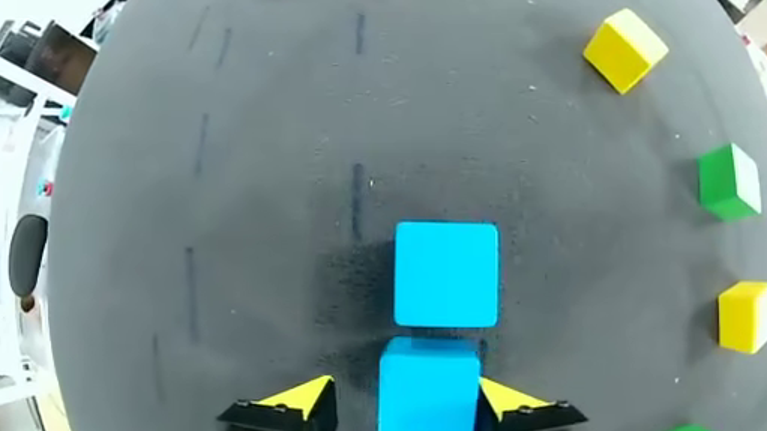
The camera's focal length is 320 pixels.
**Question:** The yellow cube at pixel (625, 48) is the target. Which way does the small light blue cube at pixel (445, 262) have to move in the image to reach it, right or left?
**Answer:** Right

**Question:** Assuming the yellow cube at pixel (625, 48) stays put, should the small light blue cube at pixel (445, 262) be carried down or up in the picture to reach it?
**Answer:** Up

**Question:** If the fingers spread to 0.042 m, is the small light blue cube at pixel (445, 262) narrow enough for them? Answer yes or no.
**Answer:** Yes

